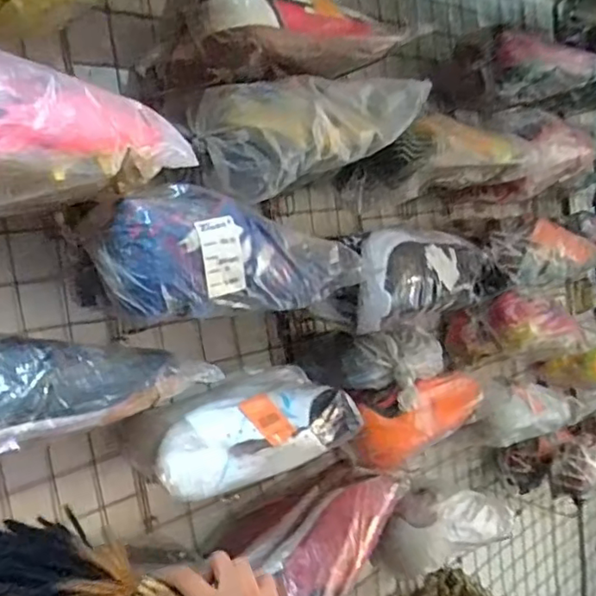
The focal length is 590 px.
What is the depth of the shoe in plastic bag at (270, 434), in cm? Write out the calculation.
Edge pixels: (153, 476), (355, 402)
Actual span ≈ 22.1 cm
Span in pixels = √((355 − 153)² + (476 − 402)²) = 215 px
Depth = focal length × actual span / span in pixels = 590 × 22.1 / 215 = 60.6 cm
